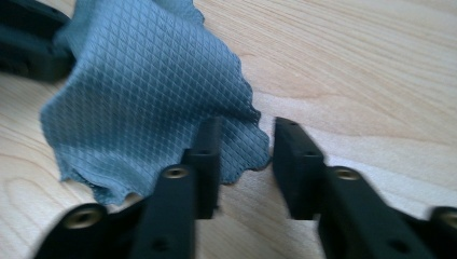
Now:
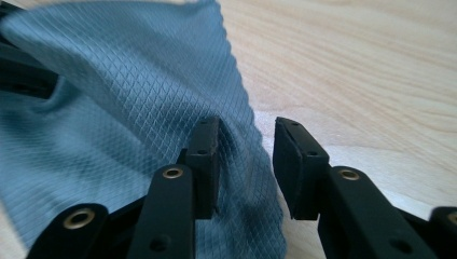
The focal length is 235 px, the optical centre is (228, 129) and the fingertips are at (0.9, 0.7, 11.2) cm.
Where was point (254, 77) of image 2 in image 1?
[285, 64]
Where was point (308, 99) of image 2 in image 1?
[344, 88]
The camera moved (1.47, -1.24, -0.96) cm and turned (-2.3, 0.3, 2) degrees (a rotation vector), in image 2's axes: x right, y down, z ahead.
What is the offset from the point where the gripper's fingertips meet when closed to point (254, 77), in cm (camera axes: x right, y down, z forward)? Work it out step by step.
In image 1: (285, 64)
Lens distortion: small
Corrected for the turn = (285, 64) rotated by (2.3, -0.3, -2) degrees = (282, 52)
Shift in x = 282 - 254 = 28 px
Pixels from centre = 282 - 228 = 54 px
Depth = (focal length * move right - pixels from centre * move ahead) / shift = (235 * 1.47 - 54 * (-0.96)) / 28 = (345.45 - (-51.84)) / 28 = 397.29 / 28 = 14.2 cm
Right of the camera = (x - centre x) * depth / focal length = (254 - 228) * 14.2 / 235 = 1.6 cm
Down from the camera = (y - centre y) * depth / focal length = (77 - 129) * 14.2 / 235 = -3.1 cm
Offset = (right, down, depth) - fingertips = (1.6, -3.1, 14.2) - (0.9, 0.7, 11.2) = (0.7, -3.8, 3.0) cm
Would closing now pinch that exact spot? no
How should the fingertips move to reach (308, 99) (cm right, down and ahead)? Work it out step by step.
In image 1: (344, 88)
Lens distortion: small
Corrected for the turn = (344, 88) rotated by (2.3, -0.3, -2) degrees = (342, 74)
Shift in x = 342 - 308 = 34 px
Pixels from centre = 342 - 228 = 114 px
Depth = (focal length * move right - pixels from centre * move ahead) / shift = (235 * 1.47 - 114 * (-0.96)) / 34 = (345.45 - (-109.44)) / 34 = 454.89 / 34 = 13.4 cm
Right of the camera = (x - centre x) * depth / focal length = (308 - 228) * 13.4 / 235 = 4.6 cm
Down from the camera = (y - centre y) * depth / focal length = (99 - 129) * 13.4 / 235 = -1.7 cm
Offset = (right, down, depth) - fingertips = (4.6, -1.7, 13.4) - (0.9, 0.7, 11.2) = (3.7, -2.4, 2.2) cm
Would closing now pinch that exact spot? no
